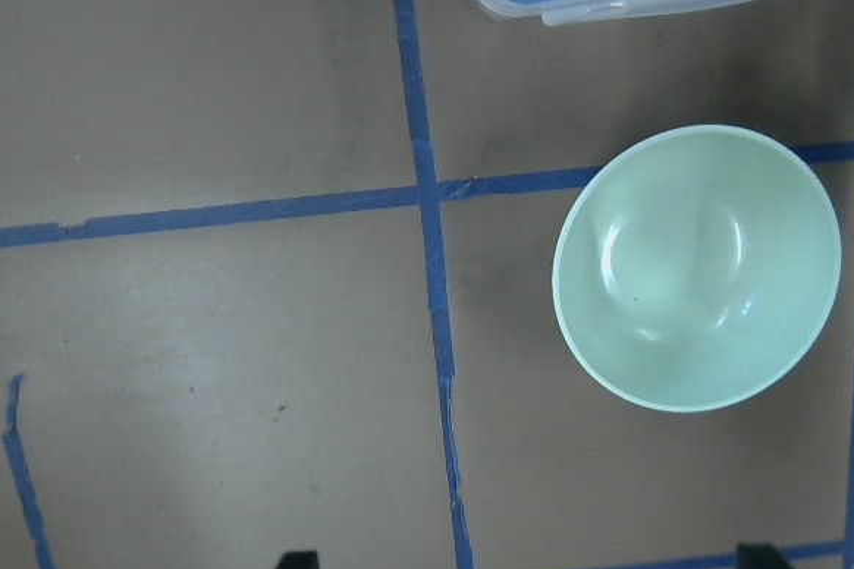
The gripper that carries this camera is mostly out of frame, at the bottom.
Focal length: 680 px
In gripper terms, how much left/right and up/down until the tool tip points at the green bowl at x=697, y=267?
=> 109 millimeters to the right and 61 millimeters up should do it.
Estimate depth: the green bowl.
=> Its depth is about 368 millimeters.
